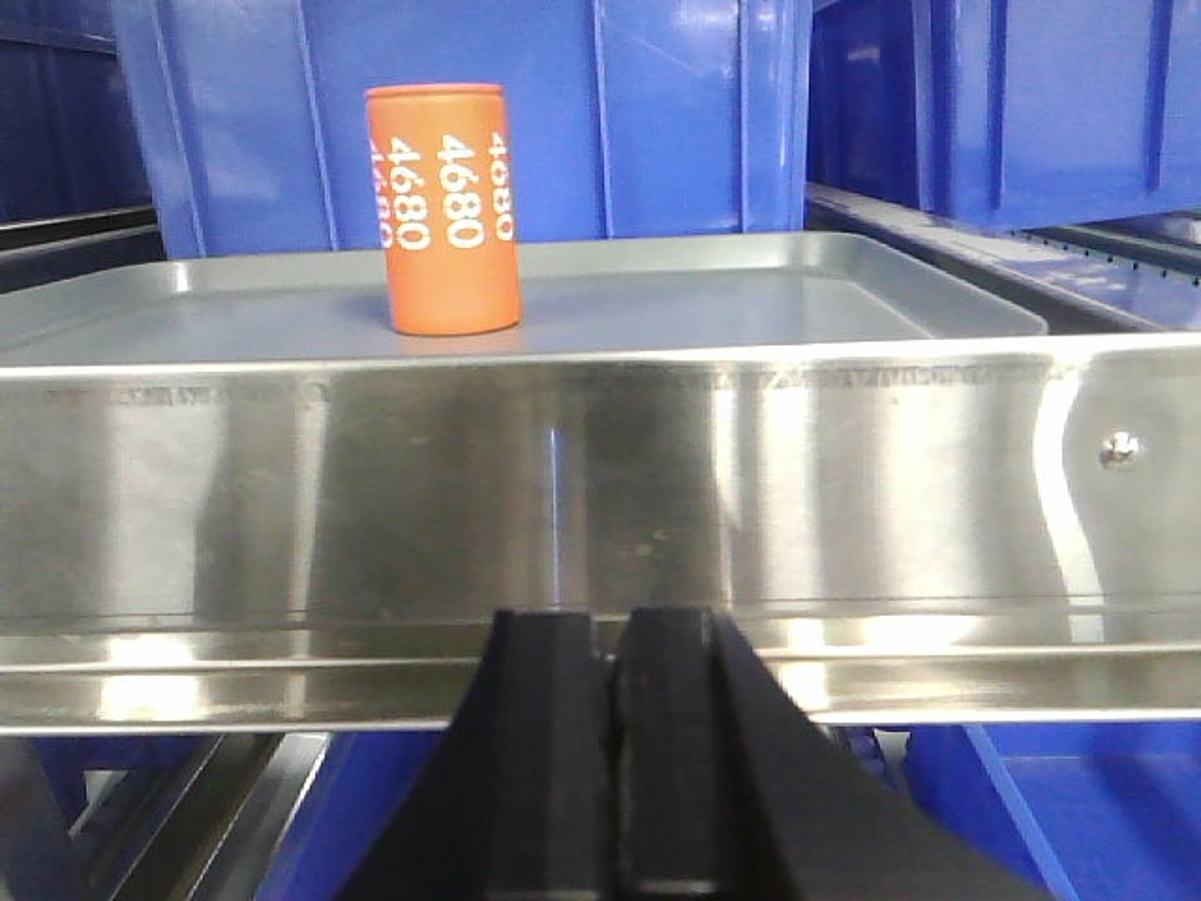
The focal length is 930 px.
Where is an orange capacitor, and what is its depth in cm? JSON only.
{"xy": [447, 209], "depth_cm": 30.6}
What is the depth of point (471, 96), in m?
0.299
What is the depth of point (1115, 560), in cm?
22.9
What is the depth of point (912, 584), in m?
0.220
